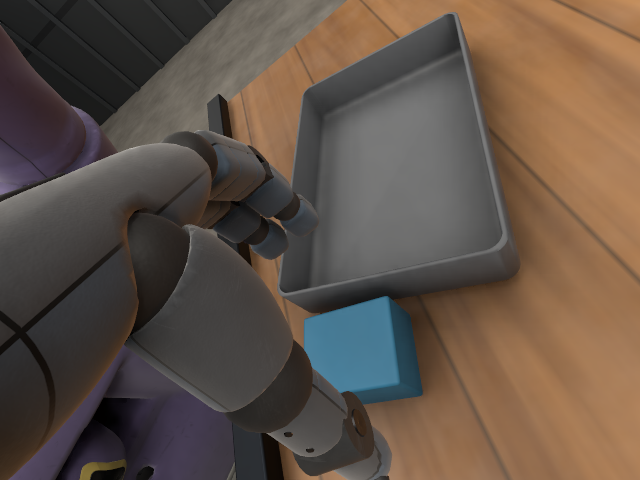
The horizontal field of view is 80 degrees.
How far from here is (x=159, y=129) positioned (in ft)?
10.69

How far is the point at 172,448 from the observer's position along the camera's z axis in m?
0.46

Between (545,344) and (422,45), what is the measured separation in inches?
10.13

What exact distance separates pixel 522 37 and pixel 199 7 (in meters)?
4.36

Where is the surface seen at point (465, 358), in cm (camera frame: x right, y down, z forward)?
(8.1, 6.6, 21.3)

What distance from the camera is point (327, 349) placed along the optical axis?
0.737 ft

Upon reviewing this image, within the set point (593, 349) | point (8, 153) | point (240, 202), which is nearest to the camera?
point (240, 202)

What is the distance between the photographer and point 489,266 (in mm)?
204

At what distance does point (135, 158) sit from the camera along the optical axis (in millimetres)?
84

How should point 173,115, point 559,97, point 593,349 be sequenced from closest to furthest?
1. point 593,349
2. point 559,97
3. point 173,115

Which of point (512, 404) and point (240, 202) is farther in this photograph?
point (512, 404)

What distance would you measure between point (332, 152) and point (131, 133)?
12.684 ft

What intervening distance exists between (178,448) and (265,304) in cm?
48.1

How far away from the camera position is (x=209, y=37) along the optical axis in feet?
12.12

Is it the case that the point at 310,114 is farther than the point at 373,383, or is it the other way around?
the point at 310,114

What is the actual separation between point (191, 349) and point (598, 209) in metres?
0.23

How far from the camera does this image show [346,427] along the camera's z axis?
9.7 cm

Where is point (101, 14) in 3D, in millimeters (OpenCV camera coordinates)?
(-2109, -2177, 3681)

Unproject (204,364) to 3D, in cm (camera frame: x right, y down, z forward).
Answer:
(-2.2, 2.4, 7.3)

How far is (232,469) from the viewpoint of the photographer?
0.58m

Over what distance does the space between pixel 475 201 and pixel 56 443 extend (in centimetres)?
35.8

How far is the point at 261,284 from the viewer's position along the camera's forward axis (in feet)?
0.27
